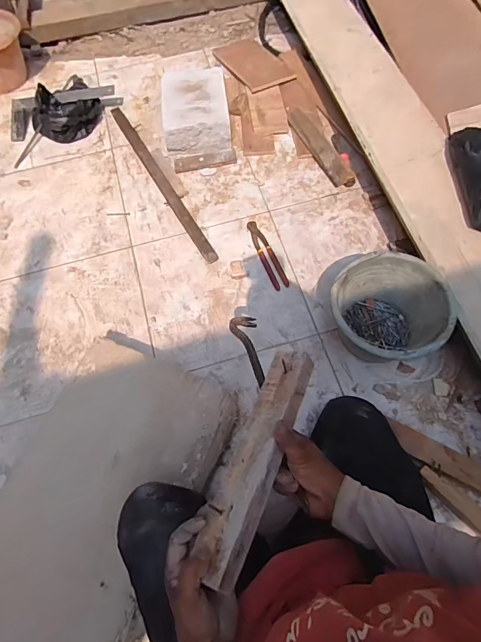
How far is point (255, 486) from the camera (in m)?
0.516
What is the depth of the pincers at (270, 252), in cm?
103.9
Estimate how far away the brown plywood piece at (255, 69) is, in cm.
135.8
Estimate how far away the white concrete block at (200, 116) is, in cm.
120.5
